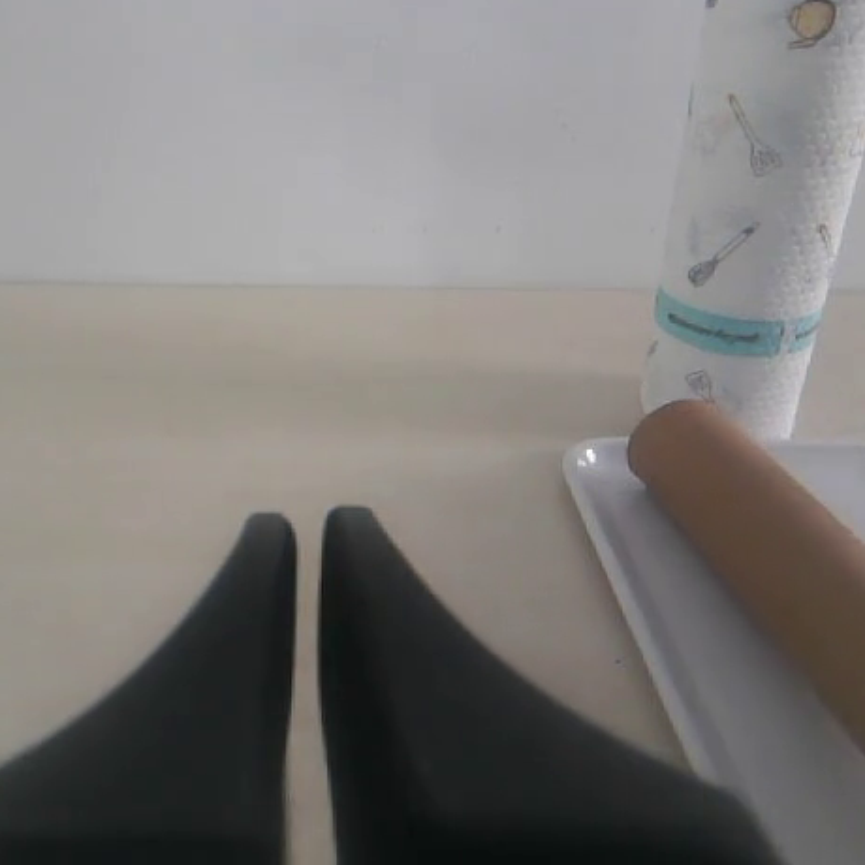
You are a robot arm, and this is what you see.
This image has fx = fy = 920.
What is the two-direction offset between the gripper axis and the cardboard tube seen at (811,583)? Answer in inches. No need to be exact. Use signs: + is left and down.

[-8, 5]

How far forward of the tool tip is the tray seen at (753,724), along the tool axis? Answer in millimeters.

174

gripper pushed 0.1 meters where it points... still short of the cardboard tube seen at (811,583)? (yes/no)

yes

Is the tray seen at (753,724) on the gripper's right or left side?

right

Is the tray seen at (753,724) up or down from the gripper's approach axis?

down

